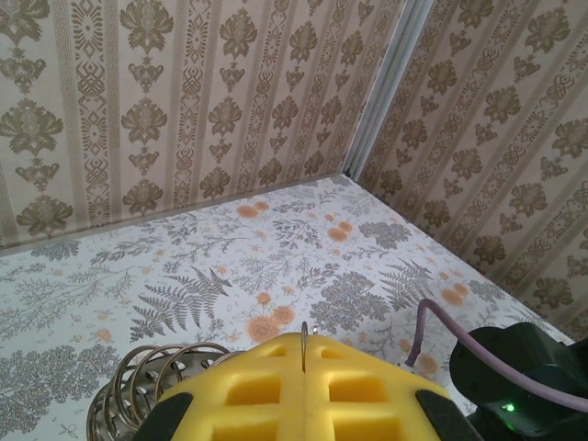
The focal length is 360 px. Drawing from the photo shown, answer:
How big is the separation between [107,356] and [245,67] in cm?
46.9

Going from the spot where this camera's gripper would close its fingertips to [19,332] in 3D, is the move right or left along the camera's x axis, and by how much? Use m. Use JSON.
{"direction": "left", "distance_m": 0.312}

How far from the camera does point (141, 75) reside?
49.0 centimetres

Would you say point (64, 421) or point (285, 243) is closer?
point (64, 421)

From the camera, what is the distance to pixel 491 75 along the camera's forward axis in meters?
0.70

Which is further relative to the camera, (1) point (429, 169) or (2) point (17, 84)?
(1) point (429, 169)

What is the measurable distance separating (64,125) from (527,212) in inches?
32.09

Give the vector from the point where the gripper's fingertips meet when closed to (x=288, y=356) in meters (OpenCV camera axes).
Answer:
(-0.004, -0.005, -0.016)

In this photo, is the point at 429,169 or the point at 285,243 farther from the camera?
the point at 429,169

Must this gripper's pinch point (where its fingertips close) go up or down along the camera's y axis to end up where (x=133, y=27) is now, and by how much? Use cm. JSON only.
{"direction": "up", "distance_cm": 27.9}

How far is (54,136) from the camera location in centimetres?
46.0

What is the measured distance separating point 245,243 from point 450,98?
1.780 feet

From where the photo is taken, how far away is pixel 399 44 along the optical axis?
80.4 centimetres

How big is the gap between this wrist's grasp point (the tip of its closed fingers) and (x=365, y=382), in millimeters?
25

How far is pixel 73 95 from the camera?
447mm

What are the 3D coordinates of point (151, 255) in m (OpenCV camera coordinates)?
(-0.220, 0.052, 0.538)

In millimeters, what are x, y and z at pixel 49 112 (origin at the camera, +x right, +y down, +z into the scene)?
(-309, -135, 441)

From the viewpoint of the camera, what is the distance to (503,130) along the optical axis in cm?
71.4

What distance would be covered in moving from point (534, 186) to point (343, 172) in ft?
1.49

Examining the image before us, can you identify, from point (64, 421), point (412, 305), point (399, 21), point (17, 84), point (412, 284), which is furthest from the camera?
point (399, 21)

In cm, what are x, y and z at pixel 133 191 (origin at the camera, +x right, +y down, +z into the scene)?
(-26.9, -4.9, 58.7)

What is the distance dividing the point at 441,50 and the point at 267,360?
0.85 meters

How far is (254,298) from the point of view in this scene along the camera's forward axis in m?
0.53

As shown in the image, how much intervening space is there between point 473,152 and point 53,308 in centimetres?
79.4

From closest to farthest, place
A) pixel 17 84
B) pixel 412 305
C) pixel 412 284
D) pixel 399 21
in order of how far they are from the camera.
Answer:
pixel 17 84, pixel 412 305, pixel 412 284, pixel 399 21

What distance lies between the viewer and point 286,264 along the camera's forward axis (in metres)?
0.60

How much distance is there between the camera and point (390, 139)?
0.90 m
